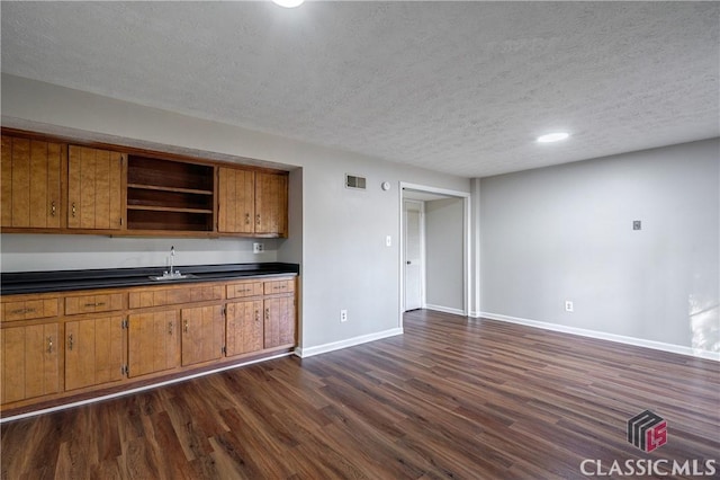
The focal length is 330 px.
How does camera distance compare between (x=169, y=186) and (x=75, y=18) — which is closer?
(x=75, y=18)

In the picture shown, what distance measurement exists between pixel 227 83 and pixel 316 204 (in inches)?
66.1

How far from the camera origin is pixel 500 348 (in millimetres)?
4039

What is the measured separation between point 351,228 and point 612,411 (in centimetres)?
300

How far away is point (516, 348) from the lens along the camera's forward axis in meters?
4.04

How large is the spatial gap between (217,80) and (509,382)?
3.50 metres

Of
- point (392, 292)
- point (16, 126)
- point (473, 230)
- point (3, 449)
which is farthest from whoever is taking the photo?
point (473, 230)

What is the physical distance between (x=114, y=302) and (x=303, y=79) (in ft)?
7.76

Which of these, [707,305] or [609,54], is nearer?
[609,54]

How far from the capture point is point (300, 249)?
149 inches

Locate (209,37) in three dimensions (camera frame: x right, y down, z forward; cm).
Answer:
(-85, -115, 189)

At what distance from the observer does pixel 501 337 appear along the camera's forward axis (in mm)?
4512

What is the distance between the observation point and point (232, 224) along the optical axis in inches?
142

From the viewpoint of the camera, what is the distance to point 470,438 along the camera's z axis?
2203 millimetres

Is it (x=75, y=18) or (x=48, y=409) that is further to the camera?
(x=48, y=409)

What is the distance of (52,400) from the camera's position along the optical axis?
8.29 ft

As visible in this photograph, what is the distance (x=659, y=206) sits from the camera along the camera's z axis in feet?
13.1

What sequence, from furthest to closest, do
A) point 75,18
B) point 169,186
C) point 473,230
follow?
1. point 473,230
2. point 169,186
3. point 75,18

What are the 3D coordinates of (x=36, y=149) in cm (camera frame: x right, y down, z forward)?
(-254, -71, 262)

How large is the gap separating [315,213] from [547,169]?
3555 millimetres

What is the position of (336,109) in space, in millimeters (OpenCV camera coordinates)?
(-199, -1123, 2877)

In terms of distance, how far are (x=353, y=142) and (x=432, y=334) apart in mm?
2825

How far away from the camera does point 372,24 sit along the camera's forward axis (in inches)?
69.4
